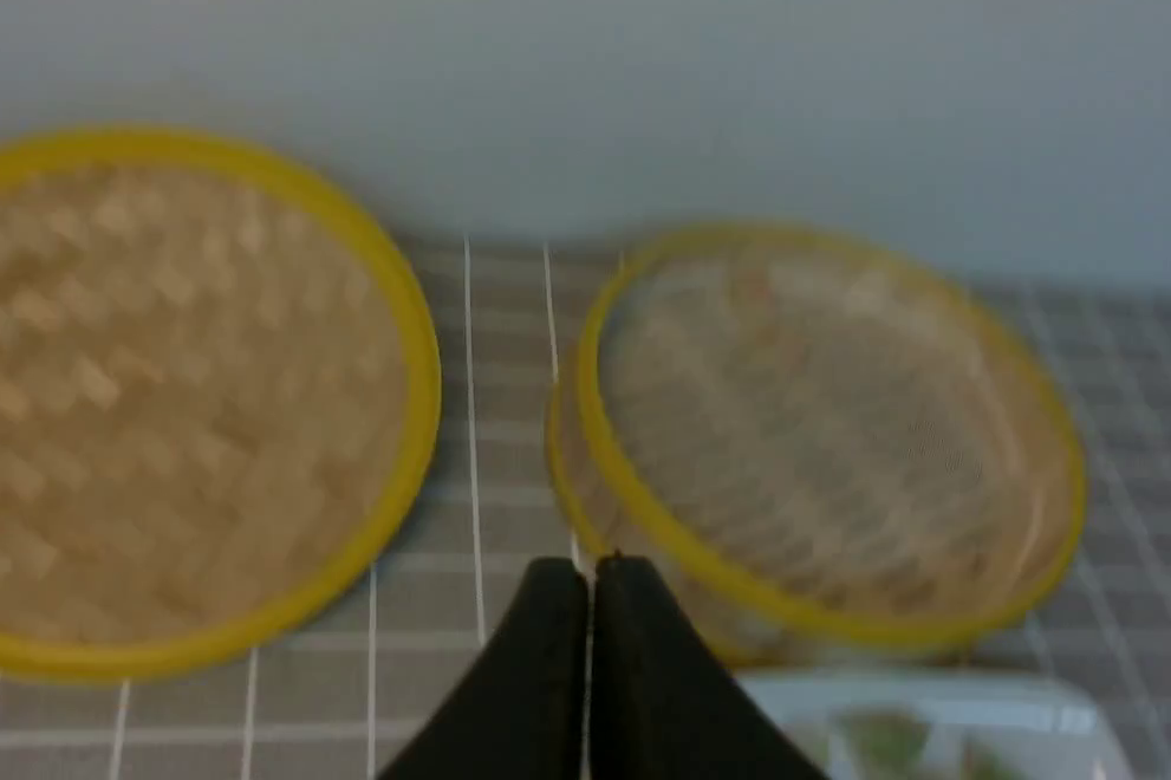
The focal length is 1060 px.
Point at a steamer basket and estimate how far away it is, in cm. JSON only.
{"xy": [811, 439], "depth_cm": 49.5}
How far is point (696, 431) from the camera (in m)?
0.478
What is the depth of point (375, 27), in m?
0.480
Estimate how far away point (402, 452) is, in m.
0.433
